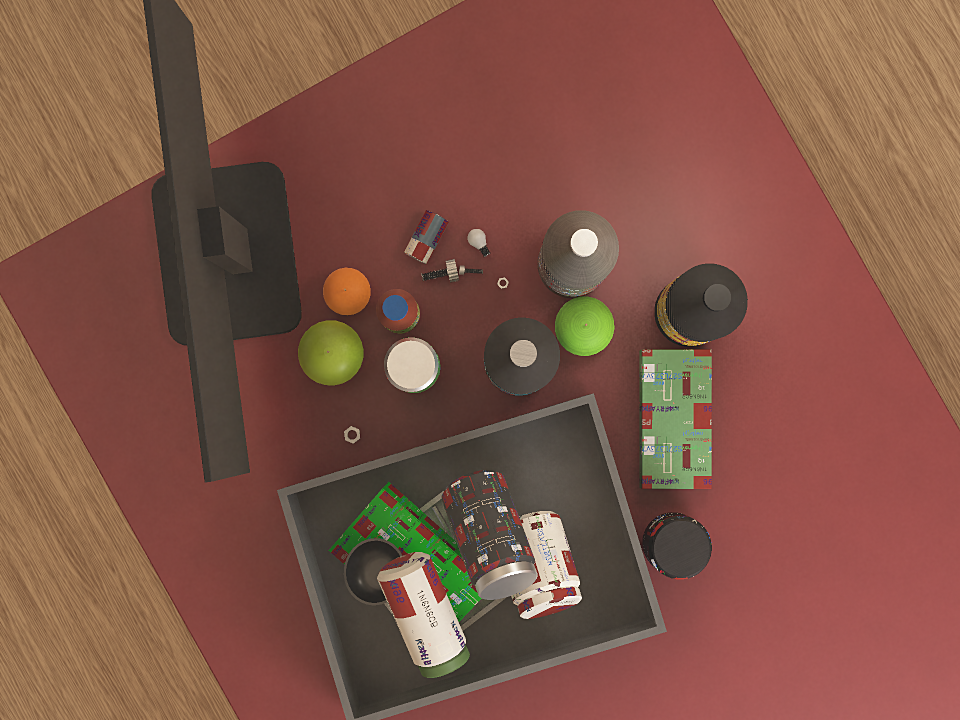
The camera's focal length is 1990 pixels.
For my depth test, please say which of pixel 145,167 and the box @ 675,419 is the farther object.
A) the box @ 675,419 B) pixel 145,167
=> B)
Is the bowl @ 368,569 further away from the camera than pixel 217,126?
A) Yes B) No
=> B)
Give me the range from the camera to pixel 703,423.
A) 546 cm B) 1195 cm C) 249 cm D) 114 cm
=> C)
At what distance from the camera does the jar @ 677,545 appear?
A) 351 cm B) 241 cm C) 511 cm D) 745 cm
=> B)
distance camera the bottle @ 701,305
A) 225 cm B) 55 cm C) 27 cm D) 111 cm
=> A)
